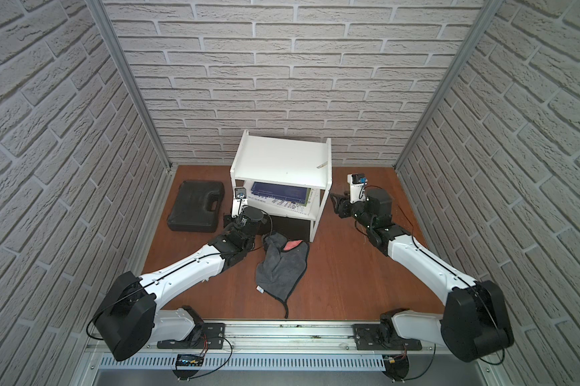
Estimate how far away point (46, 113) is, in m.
0.576
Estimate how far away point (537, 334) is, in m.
0.613
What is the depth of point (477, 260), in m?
0.781
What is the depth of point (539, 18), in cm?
60.5
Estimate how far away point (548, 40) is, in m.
0.583
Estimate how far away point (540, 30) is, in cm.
60.1
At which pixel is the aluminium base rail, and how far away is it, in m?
(264, 347), 0.745 m
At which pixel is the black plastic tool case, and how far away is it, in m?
(184, 207), 1.002 m
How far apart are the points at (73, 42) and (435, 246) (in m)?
1.414
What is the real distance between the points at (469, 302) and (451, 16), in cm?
85.2
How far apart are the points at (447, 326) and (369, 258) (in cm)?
47.9
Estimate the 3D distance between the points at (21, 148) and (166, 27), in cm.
55.0
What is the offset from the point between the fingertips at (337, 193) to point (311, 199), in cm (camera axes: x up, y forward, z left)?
-1.9, 1.0, 9.1
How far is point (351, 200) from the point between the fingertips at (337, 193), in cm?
11.1
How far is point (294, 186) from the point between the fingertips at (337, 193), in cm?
22.3
